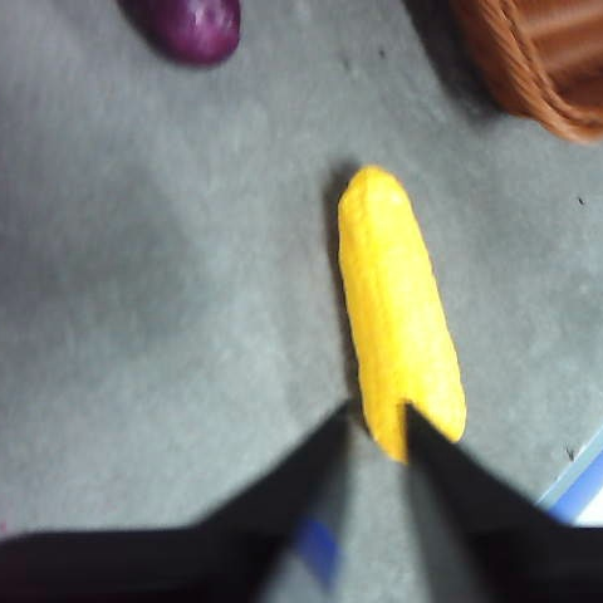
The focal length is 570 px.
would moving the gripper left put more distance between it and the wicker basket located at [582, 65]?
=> Yep
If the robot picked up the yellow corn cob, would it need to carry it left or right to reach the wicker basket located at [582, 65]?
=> Right
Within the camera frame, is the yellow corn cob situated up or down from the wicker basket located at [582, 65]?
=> Down
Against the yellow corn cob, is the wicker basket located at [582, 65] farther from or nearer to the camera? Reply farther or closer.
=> Farther
